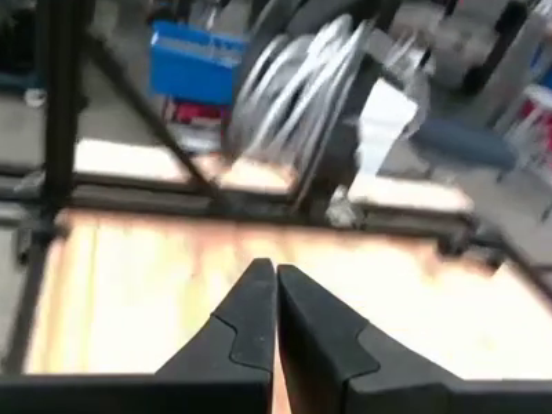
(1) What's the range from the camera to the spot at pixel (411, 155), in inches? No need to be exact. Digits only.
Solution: 95
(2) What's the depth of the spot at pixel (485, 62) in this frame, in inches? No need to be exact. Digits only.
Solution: 9
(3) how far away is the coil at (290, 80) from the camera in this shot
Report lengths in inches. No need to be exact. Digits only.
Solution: 6
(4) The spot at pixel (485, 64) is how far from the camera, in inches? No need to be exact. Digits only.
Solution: 9
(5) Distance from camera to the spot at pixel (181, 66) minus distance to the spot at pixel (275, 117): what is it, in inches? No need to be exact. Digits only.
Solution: 68
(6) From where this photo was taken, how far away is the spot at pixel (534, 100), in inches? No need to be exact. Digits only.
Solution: 85
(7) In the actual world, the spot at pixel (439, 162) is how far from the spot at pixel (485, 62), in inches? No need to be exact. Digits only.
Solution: 82
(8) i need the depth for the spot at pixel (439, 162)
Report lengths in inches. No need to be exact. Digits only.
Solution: 87
